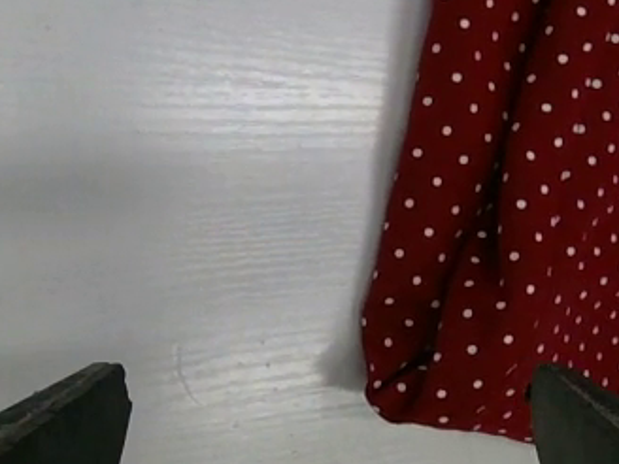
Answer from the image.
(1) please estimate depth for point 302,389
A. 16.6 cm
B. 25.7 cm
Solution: B
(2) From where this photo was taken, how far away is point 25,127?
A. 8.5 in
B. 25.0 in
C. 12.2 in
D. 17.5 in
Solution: A
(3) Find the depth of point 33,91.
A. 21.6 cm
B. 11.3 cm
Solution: A
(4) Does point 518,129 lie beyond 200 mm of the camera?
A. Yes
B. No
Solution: A
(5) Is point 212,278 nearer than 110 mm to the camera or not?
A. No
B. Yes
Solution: A
